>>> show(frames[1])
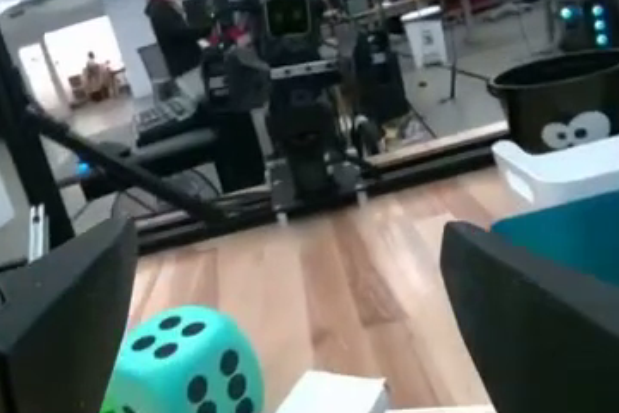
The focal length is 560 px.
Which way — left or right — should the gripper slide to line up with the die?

left

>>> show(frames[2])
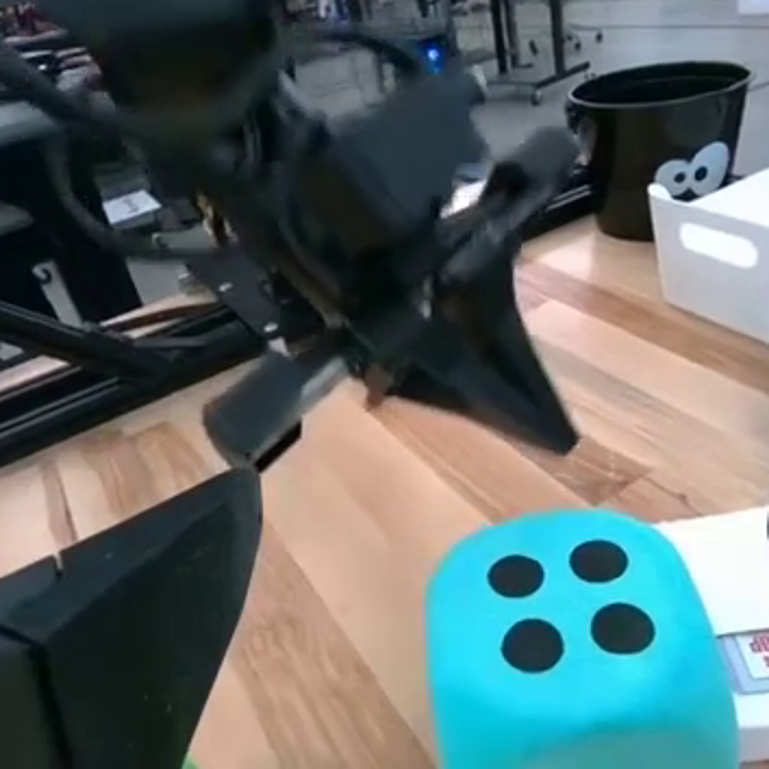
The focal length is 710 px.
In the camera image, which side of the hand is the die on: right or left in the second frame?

right

